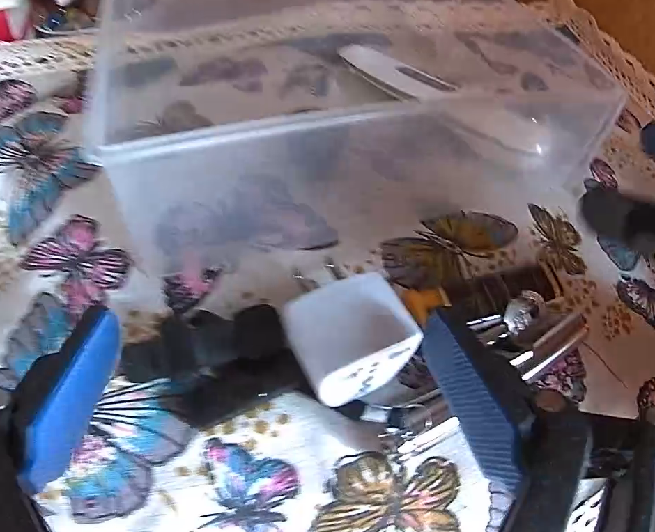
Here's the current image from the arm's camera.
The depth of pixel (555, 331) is 6 in.
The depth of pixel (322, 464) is 5 in.
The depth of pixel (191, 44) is 10 in.
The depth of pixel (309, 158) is 5 in.
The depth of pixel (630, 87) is 13 in.
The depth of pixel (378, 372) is 5 in.
